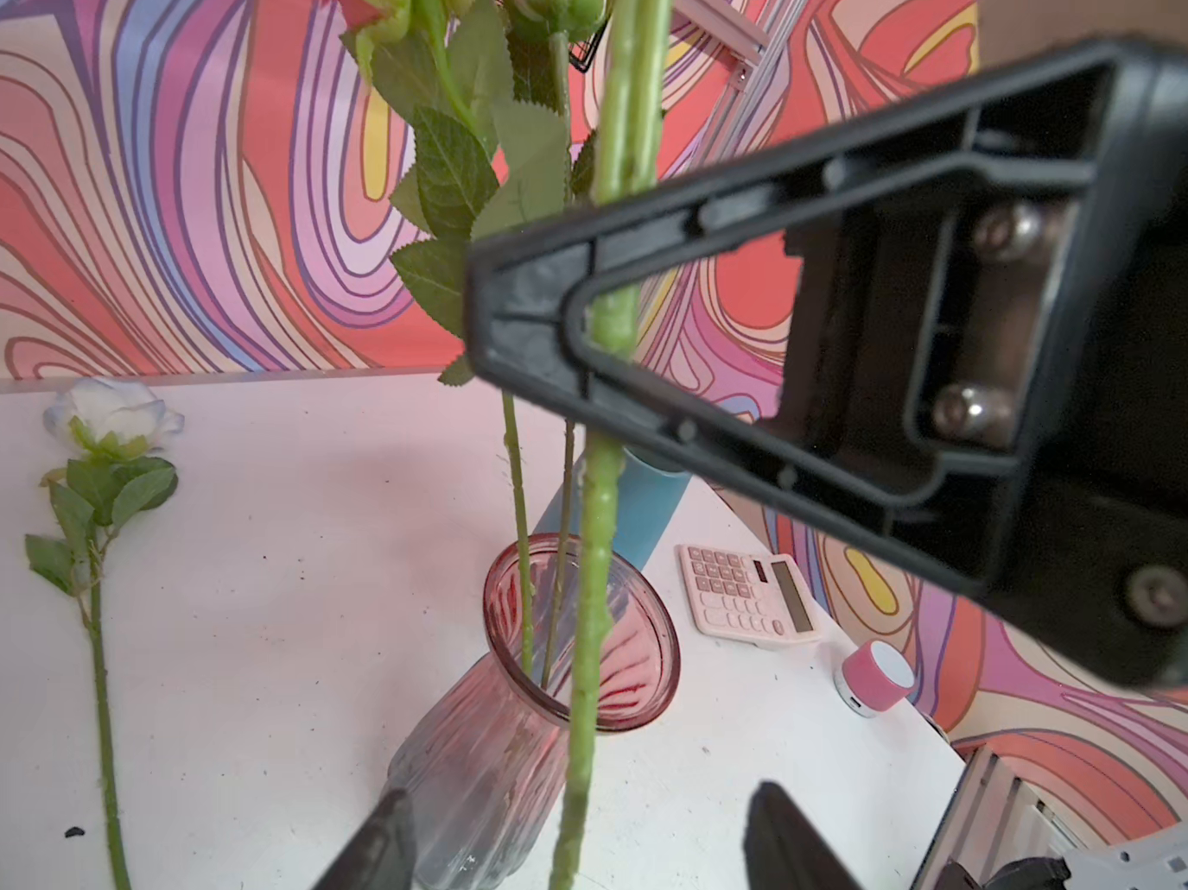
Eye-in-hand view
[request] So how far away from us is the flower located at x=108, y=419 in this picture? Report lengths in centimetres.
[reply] 43.5
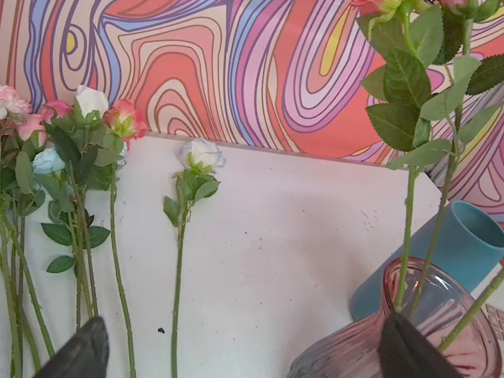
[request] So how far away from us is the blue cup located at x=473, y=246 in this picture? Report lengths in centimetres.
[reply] 36.7
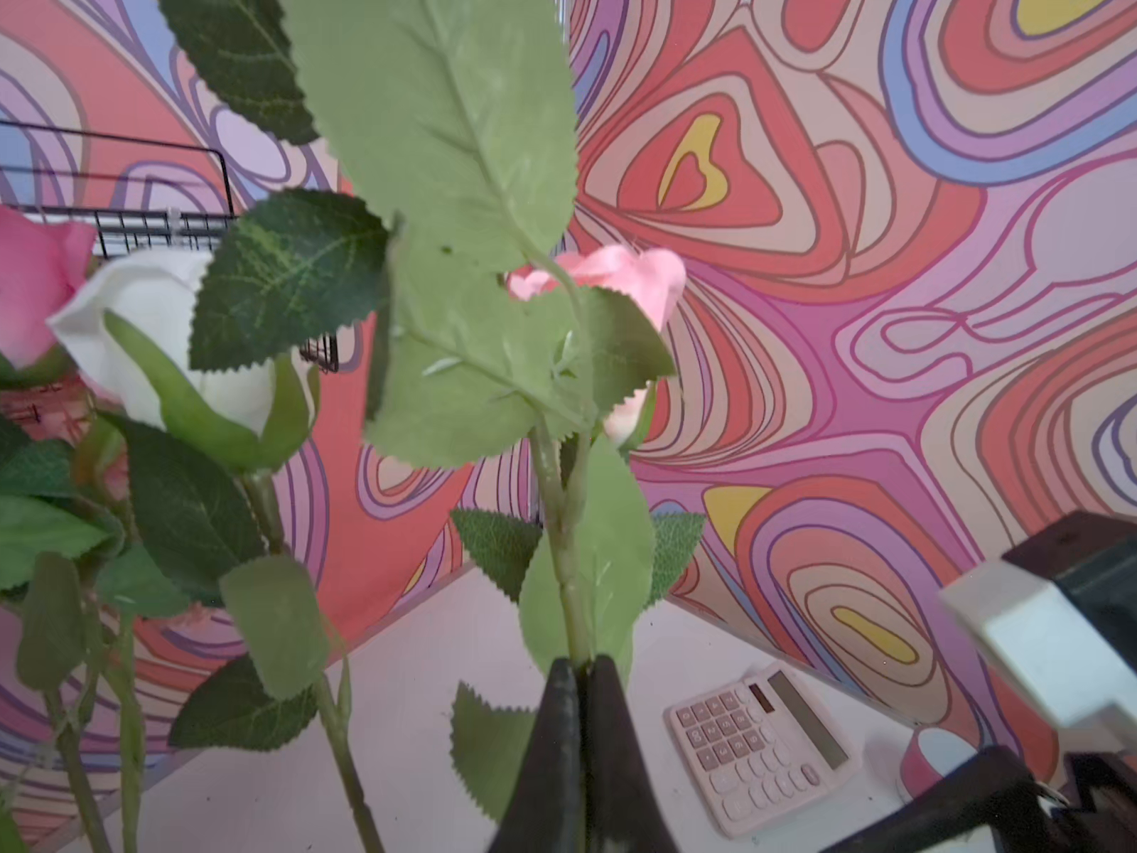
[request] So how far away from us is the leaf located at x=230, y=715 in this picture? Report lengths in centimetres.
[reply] 12.8
